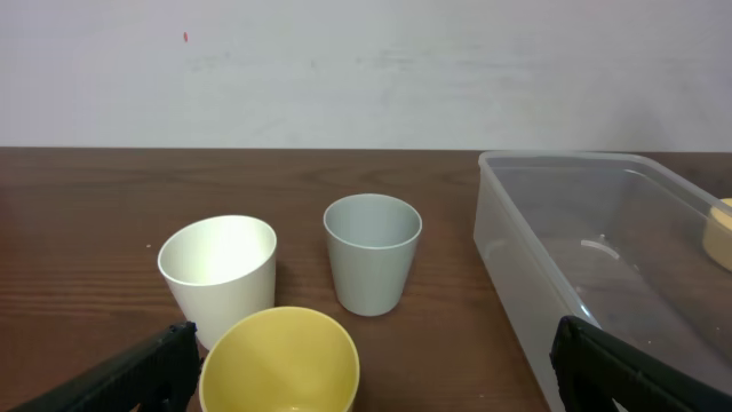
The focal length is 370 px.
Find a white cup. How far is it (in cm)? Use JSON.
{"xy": [217, 256], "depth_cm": 29.3}
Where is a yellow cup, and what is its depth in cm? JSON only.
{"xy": [280, 365], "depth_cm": 22.7}
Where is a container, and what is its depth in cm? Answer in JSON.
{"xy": [593, 222], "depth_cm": 41.3}
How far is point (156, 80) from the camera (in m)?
0.53
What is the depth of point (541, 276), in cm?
25.4
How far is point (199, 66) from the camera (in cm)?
52.0
